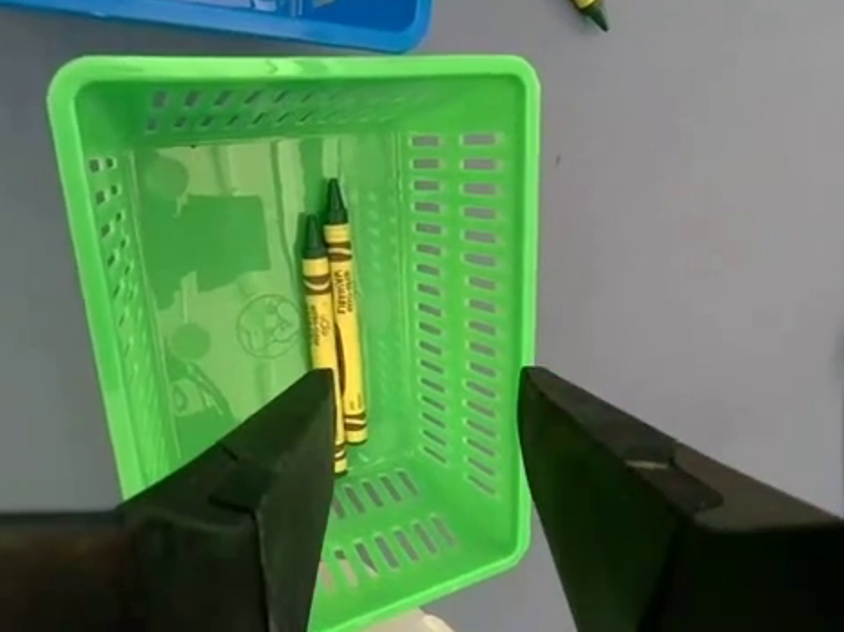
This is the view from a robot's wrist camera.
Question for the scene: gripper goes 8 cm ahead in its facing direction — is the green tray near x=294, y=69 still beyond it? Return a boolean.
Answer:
false
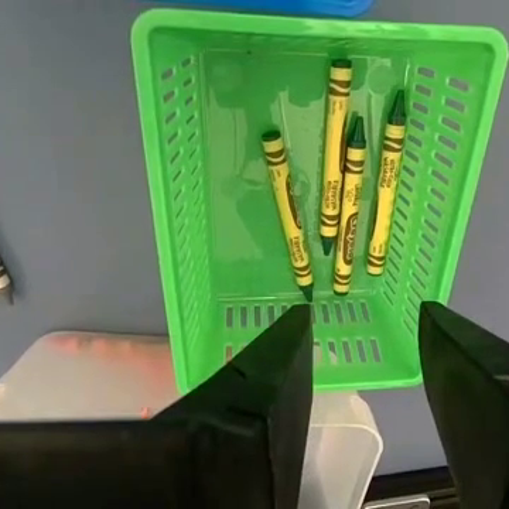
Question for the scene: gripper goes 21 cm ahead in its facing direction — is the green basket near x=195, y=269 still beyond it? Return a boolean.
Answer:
false
